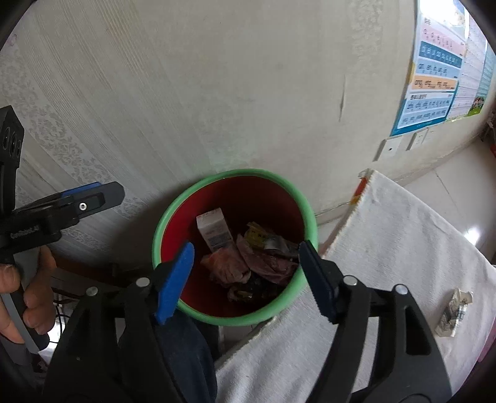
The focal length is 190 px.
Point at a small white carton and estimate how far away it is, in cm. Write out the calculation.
Location: (214, 229)
Edges: (206, 212), (221, 247)
Size in pixels = sqrt((221 - 206)^2 + (247 - 212)^2) = 38 px
Actual size: about 7.4 cm
Depth = focal length * actual size / size in pixels = 190 * 7.4 / 38 = 37.0 cm
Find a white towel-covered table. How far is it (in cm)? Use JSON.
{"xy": [403, 248], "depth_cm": 21.1}
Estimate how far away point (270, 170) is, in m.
0.391
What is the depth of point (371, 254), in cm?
22.2
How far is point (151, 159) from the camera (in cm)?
28.8
